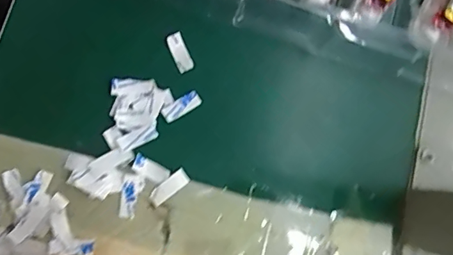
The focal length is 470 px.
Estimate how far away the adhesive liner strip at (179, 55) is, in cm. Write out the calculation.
Edge pixels: (171, 34), (188, 71)
True size ≈ 2.9 cm
Size in the image = √((188 - 171)² + (71 - 34)²) = 41 px
Distance = focal length · true size / size in the image = 470 · 2.9 / 41 = 33.2 cm
